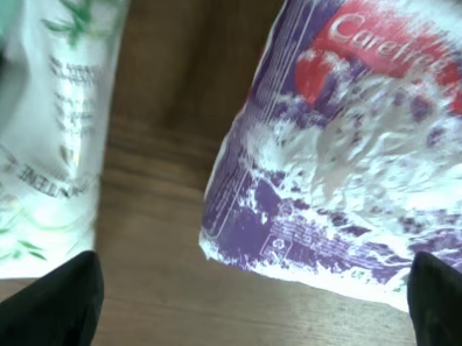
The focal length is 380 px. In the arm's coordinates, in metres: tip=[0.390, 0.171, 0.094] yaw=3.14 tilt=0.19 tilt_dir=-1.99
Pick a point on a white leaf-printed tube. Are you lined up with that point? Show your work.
White leaf-printed tube: at (56, 101)
Going straight down, the gripper lands at: (241, 204)
Offset right in the picture ≈ -0.066 m
Offset up in the picture ≈ 0.035 m
Picture right, in the arm's axes = (cos(yaw), sin(yaw)) = (cos(3.14), sin(3.14)) = (-1.000, 0.002)
Picture up, in the arm's axes = (-sin(yaw), cos(yaw)) = (-0.002, -1.000)
Move = offset right × picture right + offset up × picture up = -0.066 × (-1.000, 0.002) + 0.035 × (-0.002, -1.000) = (0.066, -0.035) m
Target = tip + move = (0.390, 0.171) + (0.066, -0.035) = (0.456, 0.136) m
Length of the move = √(0.066² + (-0.035)²) = 0.075 m
Lined up (within 0.02 m)? 0.075 ≥ 0.02, so no
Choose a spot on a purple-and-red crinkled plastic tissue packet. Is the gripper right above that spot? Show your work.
Purple-and-red crinkled plastic tissue packet: at (405, 136)
Going straight down, the gripper lands at: (241, 204)
Offset right in the picture ≈ 0.056 m
Offset up in the picture ≈ 0.025 m
Picture right, in the arm's axes = (cos(yaw), sin(yaw)) = (cos(3.14), sin(3.14)) = (-1.000, 0.002)
Picture up, in the arm's axes = (-sin(yaw), cos(yaw)) = (-0.002, -1.000)
Move = offset right × picture right + offset up × picture up = 0.056 × (-1.000, 0.002) + 0.025 × (-0.002, -1.000) = (-0.056, -0.025) m
Target = tip + move = (0.390, 0.171) + (-0.056, -0.025) = (0.334, 0.146) m
Length of the move = √((-0.056)² + (-0.025)²) = 0.061 m
Lined up (within 0.02 m)? 0.061 ≥ 0.02, so no
